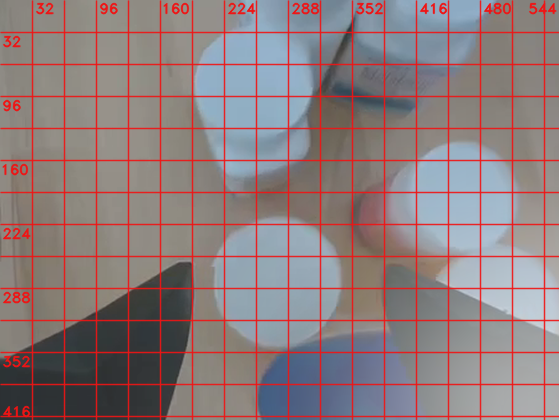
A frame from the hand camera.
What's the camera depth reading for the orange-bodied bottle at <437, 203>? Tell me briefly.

0.139 m, roughly.

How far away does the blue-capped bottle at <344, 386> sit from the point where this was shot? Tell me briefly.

Approximately 0.123 m.

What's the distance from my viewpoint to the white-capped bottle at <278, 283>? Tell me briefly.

Estimated at 0.140 m.

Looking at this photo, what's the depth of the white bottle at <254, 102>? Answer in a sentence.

I'd estimate 0.131 m.

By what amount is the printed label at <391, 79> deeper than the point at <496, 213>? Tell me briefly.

Estimated 0.044 m.

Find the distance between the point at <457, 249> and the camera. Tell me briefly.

About 0.139 m.

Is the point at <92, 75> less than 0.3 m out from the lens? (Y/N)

Y.

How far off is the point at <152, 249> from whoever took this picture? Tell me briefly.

About 0.204 m from the camera.

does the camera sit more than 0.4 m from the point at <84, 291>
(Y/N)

N.

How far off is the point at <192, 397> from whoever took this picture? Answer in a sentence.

It's 0.195 m away.

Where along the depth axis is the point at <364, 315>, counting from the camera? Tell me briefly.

Approximately 0.209 m.

